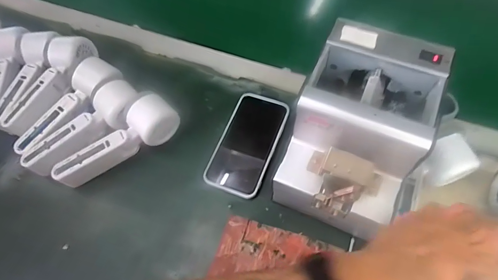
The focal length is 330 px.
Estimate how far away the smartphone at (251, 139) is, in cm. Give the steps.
Edge pixels: (265, 97), (227, 191)
True span across the line of sight ≈ 13.9 cm
Span in pixels = √((265 − 227)² + (191 − 97)²) = 101 px
Distance = focal length × true span / span in pixels = 330 × 13.9 / 101 = 45.4 cm
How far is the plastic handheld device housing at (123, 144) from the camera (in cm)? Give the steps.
Edge pixels: (67, 186), (169, 105)
True span across the line of sight ≈ 17.1 cm
Span in pixels = √((169 − 67)² + (186 − 105)²) = 130 px
Distance = focal length × true span / span in pixels = 330 × 17.1 / 130 = 43.4 cm
